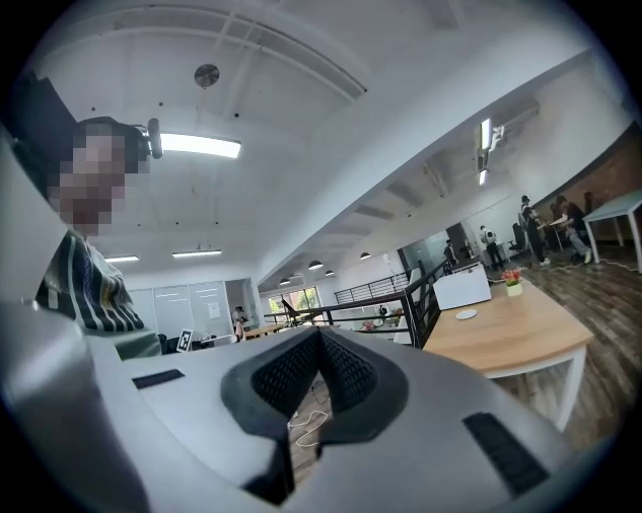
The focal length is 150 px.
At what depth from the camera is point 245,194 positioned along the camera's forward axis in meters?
3.11

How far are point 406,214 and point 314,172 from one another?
5.79 metres

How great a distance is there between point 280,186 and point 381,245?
5986 millimetres

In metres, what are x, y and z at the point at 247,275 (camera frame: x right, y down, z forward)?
(-2.467, 0.636, 4.879)

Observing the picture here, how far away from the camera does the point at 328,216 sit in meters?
2.11

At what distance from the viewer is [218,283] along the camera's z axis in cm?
426.4

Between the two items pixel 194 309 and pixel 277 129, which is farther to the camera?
pixel 194 309

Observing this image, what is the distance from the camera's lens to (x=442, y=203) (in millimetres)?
5188

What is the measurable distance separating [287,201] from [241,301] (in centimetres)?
387.3

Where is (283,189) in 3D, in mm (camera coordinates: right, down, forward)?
(-811, -1457, 3102)

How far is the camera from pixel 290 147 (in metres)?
2.30

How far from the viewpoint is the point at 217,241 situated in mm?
4298

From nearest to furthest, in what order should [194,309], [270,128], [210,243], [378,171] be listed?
[378,171], [270,128], [194,309], [210,243]

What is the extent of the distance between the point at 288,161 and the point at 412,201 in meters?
5.05

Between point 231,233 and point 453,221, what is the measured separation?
27.020 feet

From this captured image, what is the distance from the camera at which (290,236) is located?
3.04 m

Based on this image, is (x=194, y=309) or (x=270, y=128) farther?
(x=194, y=309)

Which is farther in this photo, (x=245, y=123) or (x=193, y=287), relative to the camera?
(x=193, y=287)

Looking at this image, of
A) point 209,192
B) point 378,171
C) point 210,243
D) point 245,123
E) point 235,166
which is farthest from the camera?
point 210,243

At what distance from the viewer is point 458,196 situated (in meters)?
4.62

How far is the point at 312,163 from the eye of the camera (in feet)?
7.59

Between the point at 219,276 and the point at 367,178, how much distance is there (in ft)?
15.98

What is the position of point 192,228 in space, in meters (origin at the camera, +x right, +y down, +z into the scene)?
(-3.595, -0.774, 3.510)
